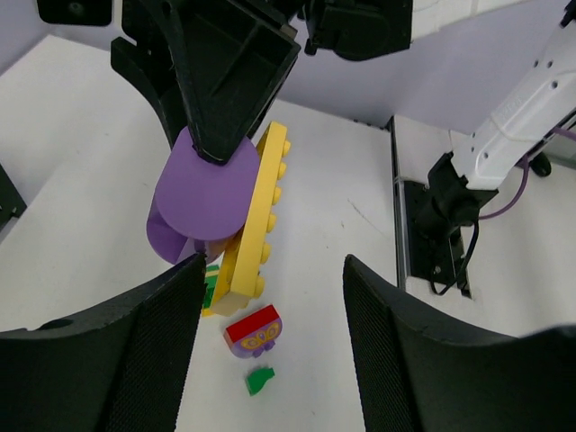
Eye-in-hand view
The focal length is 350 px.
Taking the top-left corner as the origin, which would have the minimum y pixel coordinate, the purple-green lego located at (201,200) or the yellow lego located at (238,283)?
the purple-green lego
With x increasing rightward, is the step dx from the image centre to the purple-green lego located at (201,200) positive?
no
